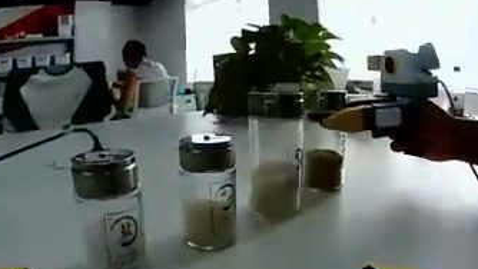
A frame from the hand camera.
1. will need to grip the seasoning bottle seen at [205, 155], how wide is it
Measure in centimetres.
4.1 centimetres
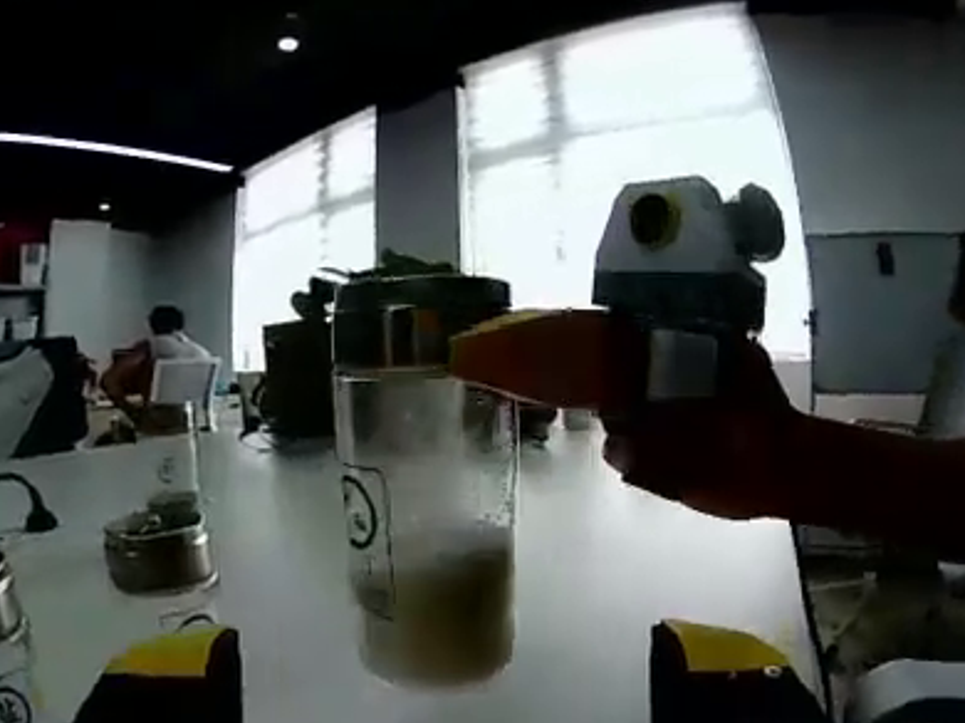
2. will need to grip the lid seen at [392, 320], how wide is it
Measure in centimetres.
2.2 centimetres
